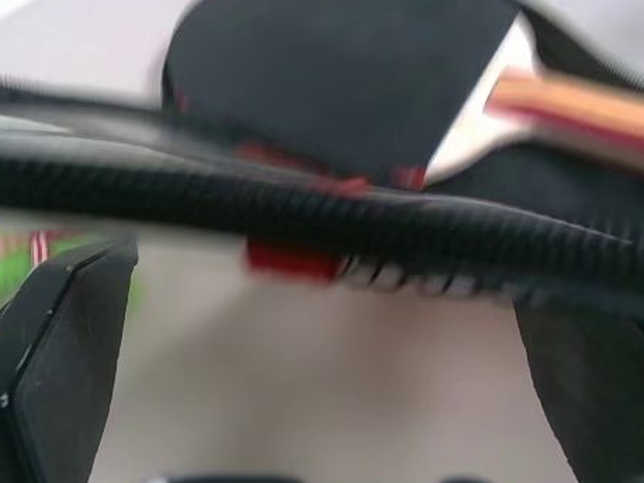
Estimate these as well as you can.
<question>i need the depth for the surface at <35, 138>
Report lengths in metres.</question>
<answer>0.074 m</answer>
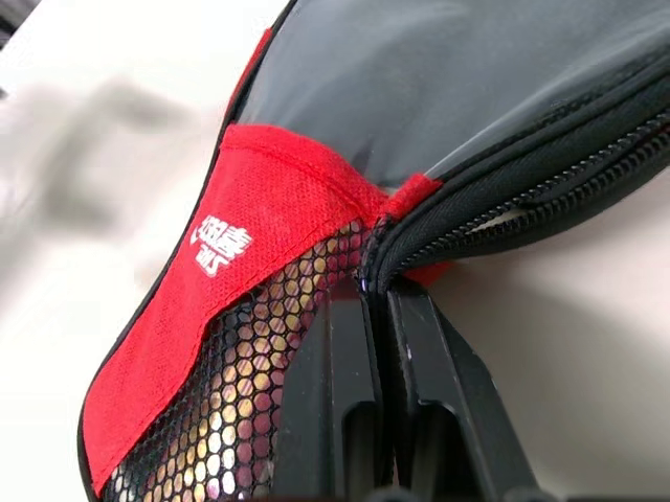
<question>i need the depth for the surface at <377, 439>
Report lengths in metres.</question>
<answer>0.061 m</answer>
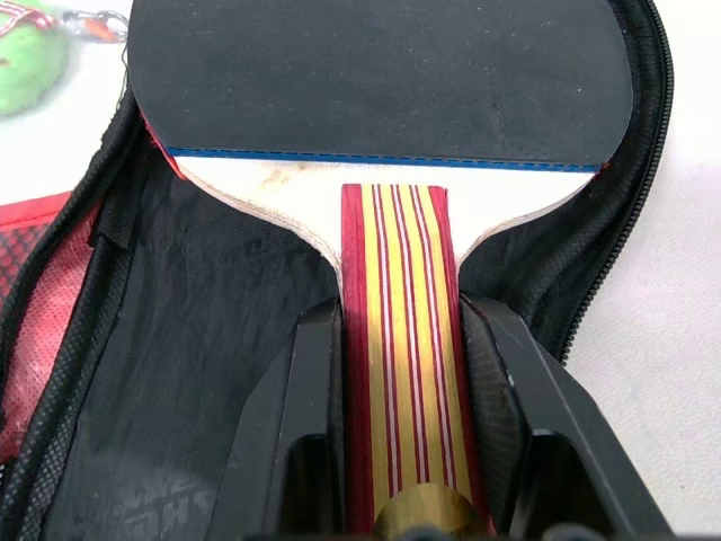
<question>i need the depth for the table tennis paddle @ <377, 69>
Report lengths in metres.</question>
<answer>0.123 m</answer>
